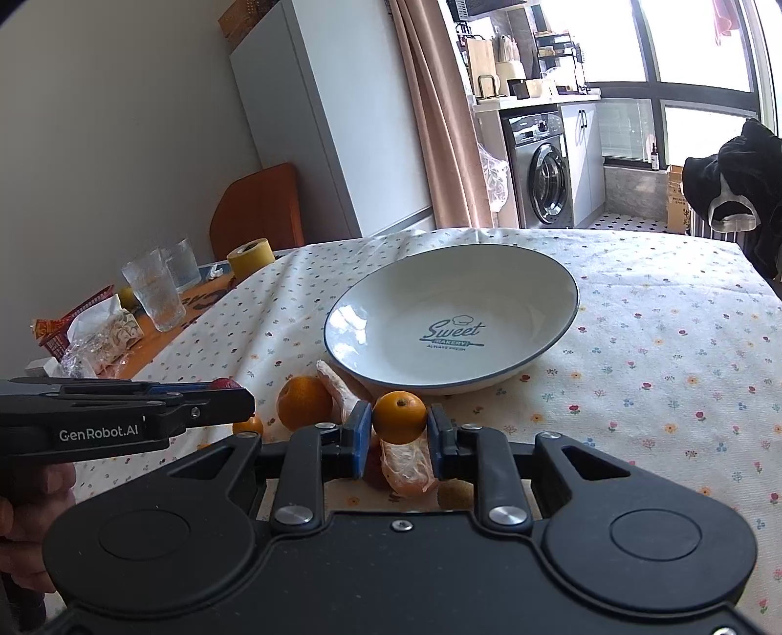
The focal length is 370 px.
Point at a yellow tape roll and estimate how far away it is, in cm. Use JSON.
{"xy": [248, 259], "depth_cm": 57.6}
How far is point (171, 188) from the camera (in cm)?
110.7
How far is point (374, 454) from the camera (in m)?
0.197
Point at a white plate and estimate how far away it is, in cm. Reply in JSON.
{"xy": [452, 320], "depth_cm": 32.4}
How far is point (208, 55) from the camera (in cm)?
100.7
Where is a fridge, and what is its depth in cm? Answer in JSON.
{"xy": [321, 80], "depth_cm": 86.1}
